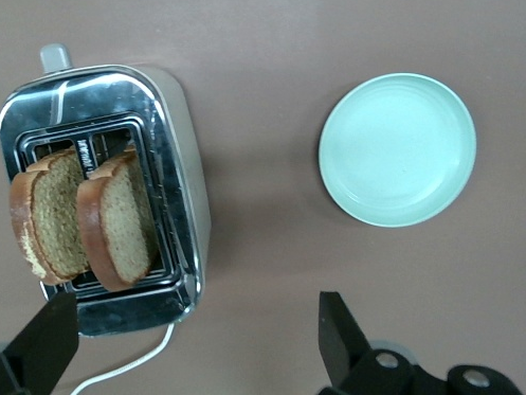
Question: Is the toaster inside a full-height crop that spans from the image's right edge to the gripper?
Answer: no

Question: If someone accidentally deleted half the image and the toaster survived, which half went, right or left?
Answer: right

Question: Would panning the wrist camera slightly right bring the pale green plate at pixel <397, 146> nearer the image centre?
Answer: yes

